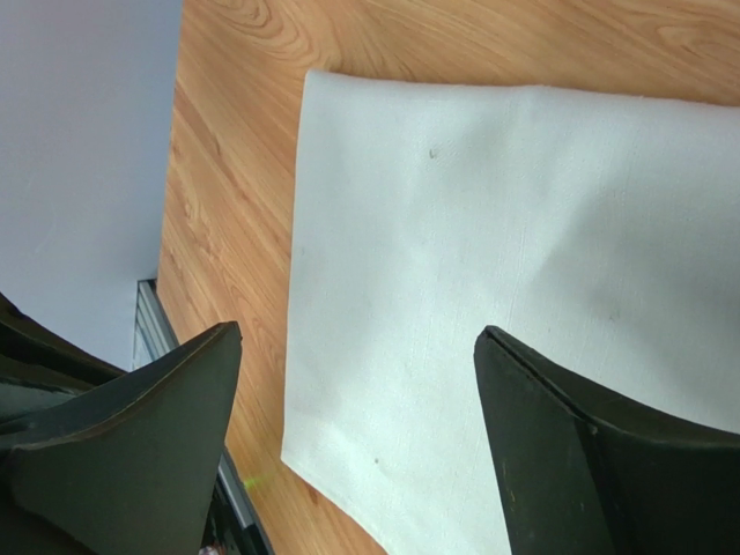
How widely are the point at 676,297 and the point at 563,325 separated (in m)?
0.039

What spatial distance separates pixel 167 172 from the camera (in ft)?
1.665

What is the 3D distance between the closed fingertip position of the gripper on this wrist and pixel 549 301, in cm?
7.6

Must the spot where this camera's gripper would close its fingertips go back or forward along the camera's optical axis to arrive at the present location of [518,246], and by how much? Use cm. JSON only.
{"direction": "forward", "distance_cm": 3.8}

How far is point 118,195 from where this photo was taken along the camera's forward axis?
554 millimetres

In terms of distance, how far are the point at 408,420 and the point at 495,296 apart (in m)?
0.088

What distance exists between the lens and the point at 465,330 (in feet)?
0.701

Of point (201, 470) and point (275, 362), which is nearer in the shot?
point (201, 470)

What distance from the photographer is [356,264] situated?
0.270 m

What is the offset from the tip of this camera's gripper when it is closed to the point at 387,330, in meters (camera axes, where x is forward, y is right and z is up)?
(0.106, 0.014, -0.010)

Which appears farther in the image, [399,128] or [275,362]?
[275,362]

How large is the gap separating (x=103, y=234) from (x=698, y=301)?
0.601 metres

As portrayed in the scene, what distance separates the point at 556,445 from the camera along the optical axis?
0.085 meters

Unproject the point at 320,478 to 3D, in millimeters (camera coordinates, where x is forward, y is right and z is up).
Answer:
(335, -33, -135)

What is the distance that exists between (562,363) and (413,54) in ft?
0.465

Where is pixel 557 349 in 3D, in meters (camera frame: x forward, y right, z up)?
(0.181, 0.068, -0.026)

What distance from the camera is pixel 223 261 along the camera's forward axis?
420mm

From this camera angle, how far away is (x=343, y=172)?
0.267 m

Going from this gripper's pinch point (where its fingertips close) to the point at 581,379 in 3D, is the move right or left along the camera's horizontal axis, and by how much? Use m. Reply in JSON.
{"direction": "right", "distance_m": 0.046}

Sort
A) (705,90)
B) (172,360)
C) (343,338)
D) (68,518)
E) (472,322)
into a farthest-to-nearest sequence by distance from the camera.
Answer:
(343,338)
(472,322)
(705,90)
(172,360)
(68,518)

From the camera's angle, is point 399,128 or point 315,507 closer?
point 399,128

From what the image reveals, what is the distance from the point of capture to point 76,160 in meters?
0.503

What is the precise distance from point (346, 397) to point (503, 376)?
0.624ft

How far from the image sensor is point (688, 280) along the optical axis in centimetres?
14.4

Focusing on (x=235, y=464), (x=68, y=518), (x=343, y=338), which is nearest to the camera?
(x=68, y=518)

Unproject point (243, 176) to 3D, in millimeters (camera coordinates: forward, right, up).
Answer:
(366, -94, 75)

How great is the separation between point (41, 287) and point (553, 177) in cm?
61.7
